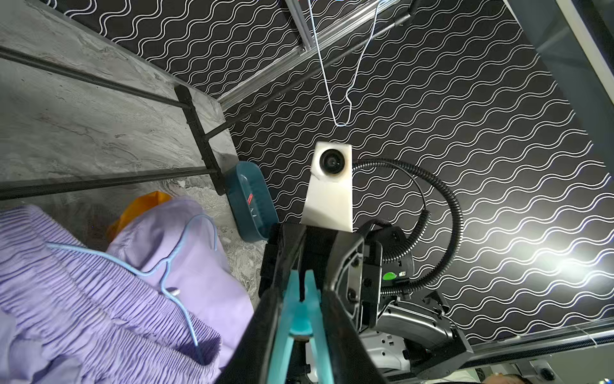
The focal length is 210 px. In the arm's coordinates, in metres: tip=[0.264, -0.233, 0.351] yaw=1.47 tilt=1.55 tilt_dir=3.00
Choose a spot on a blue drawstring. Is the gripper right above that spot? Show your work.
Blue drawstring: pixel (54, 245)
Going straight down, the gripper lands at: (302, 303)
Gap right in the image ≈ -0.059 m
Gap up in the image ≈ 0.073 m
Image right, in the arm's axes = (cos(yaw), sin(yaw)) = (cos(1.47), sin(1.47)) = (0.101, 0.995)
Image up, in the arm's axes = (-sin(yaw), cos(yaw)) = (-0.995, 0.101)
Move = gap right × image right + gap up × image up = -0.059 × (0.101, 0.995) + 0.073 × (-0.995, 0.101) = (-0.079, -0.051) m
Target = tip + move = (0.264, -0.233) + (-0.079, -0.051) = (0.185, -0.284) m
Length of the move = √((-0.079)² + (-0.051)²) = 0.094 m
Lined up (within 0.02 m)? 0.094 ≥ 0.02, so no
